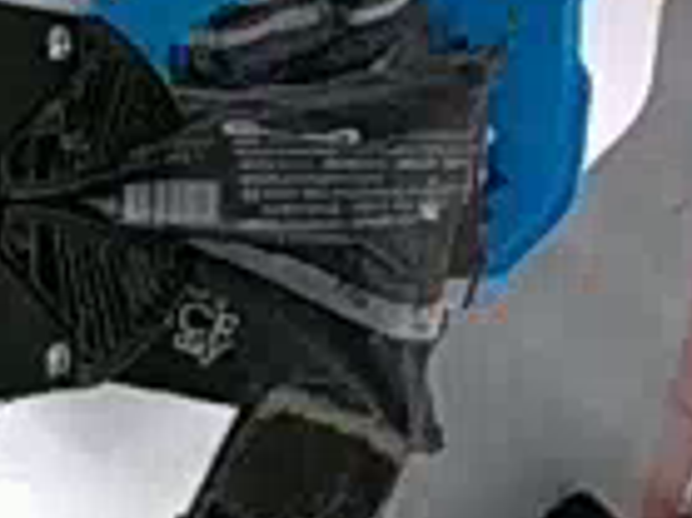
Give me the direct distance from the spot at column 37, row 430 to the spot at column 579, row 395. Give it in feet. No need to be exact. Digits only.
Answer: 12
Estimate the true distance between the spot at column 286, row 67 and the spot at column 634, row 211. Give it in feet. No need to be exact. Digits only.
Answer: 10
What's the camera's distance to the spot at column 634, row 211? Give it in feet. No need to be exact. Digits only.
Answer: 11
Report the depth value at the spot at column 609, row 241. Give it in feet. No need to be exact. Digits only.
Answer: 11
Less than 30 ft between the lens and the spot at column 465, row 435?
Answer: yes
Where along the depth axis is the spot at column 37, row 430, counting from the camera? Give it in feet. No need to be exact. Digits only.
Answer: 2
